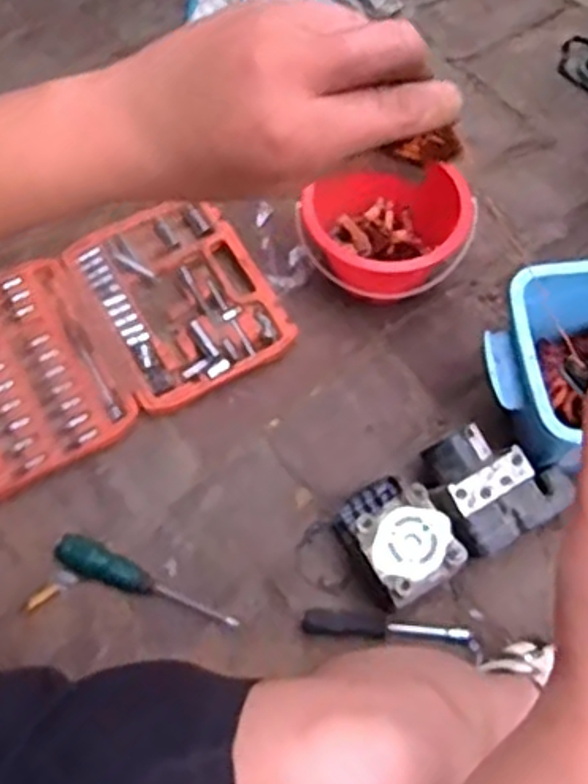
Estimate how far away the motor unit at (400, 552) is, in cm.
87.6
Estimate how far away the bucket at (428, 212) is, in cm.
104.3
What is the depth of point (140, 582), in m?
0.87
